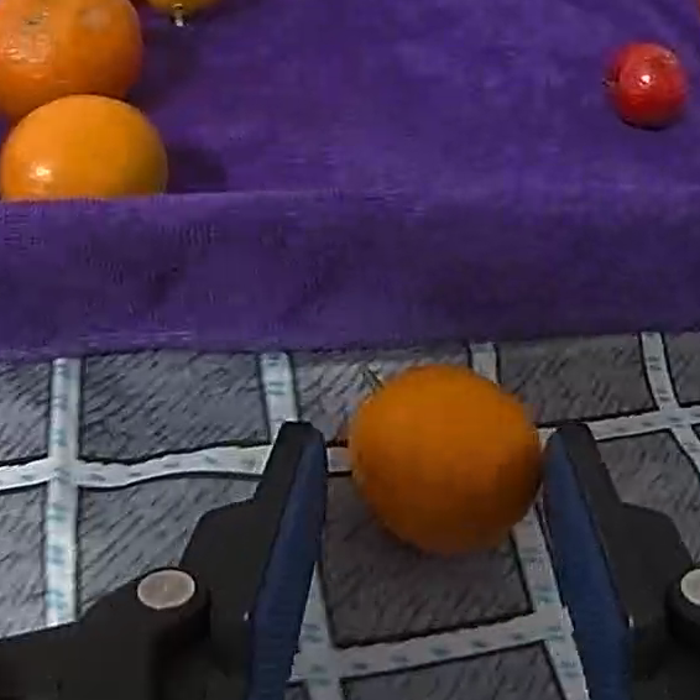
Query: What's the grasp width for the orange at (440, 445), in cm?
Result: 3.2 cm
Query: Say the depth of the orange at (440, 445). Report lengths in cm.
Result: 11.4 cm
